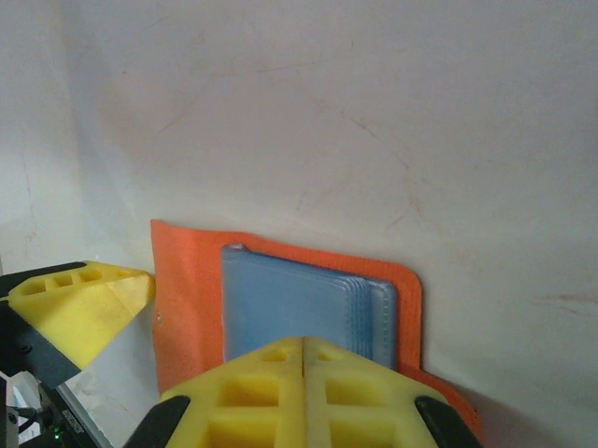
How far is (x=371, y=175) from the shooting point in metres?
0.10

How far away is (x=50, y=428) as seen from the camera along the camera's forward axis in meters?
0.36

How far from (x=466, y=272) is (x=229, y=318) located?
89 mm

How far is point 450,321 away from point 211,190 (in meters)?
0.10

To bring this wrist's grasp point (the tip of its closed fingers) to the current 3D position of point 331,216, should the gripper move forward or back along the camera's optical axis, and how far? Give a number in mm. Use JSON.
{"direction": "forward", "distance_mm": 20}

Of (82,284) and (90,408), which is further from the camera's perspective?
(90,408)

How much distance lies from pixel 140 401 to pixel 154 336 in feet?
0.23

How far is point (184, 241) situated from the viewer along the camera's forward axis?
16.7 centimetres

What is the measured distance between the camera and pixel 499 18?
0.252 ft

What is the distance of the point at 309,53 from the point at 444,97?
0.04 m

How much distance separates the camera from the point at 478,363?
0.09 meters

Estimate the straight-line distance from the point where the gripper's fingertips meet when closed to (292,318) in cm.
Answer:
2.3

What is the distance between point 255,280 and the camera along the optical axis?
12.7 cm

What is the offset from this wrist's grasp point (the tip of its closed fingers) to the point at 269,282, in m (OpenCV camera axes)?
(-0.011, -0.014, 0.028)

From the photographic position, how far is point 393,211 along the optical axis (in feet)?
0.33

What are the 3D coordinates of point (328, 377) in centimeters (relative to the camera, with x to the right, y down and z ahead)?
(0.6, 3.0, 7.1)

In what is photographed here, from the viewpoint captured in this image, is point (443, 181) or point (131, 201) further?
point (131, 201)

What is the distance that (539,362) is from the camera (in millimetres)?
81

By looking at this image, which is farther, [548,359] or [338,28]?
[338,28]

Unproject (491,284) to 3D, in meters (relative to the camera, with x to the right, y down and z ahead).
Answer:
(0.046, 0.014, 0.086)

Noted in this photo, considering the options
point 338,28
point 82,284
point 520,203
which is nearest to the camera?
point 520,203

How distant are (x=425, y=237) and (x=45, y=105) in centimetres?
31.3

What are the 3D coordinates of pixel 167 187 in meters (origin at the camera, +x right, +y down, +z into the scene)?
(-0.063, -0.018, 0.177)

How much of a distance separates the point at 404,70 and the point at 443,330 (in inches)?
2.66

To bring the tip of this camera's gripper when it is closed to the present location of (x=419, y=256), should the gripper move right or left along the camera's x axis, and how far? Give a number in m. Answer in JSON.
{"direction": "right", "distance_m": 0.031}

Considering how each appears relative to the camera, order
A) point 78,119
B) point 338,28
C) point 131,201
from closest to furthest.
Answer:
point 338,28, point 131,201, point 78,119

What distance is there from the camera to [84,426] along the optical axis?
350 millimetres
